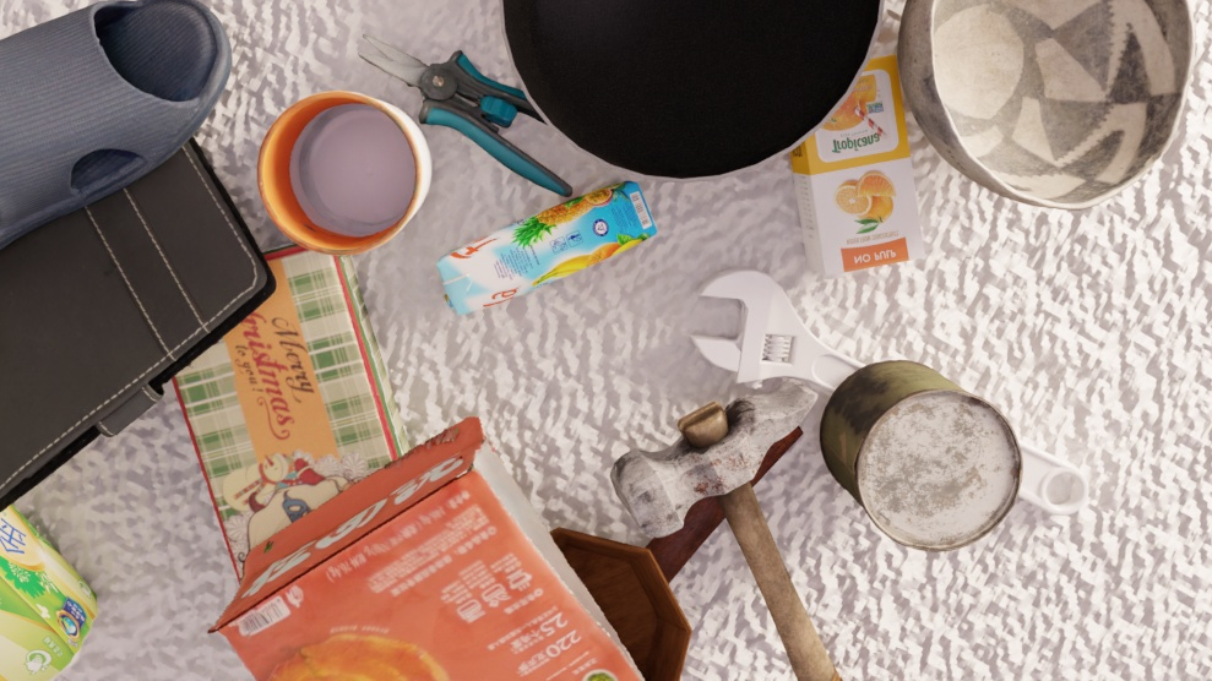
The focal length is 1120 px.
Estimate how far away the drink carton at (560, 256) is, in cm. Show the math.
Opposite edges: (444, 289), (648, 205)
Physical span ≈ 12.7 cm
Apparent span = √((648 - 444)² + (289 - 205)²) = 221 px
Distance = focal length × physical span / apparent span = 1120 × 12.7 / 221 = 64.4 cm
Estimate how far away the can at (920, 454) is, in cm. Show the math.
Opposite edges: (822, 454), (1021, 454)
Physical span ≈ 11.2 cm
Apparent span = 1021 - 822 = 199 px
Distance = focal length × physical span / apparent span = 1120 × 11.2 / 199 = 63.0 cm
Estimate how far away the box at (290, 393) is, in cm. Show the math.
Opposite edges: (348, 259), (239, 577)
Physical span ≈ 19.5 cm
Apparent span = √((348 - 239)² + (577 - 259)²) = 336 px
Distance = focal length × physical span / apparent span = 1120 × 19.5 / 336 = 65.0 cm
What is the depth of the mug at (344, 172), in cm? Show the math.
Opposite edges: (256, 172), (431, 172)
Physical span ≈ 9.4 cm
Apparent span = 431 - 256 = 175 px
Distance = focal length × physical span / apparent span = 1120 × 9.4 / 175 = 60.2 cm
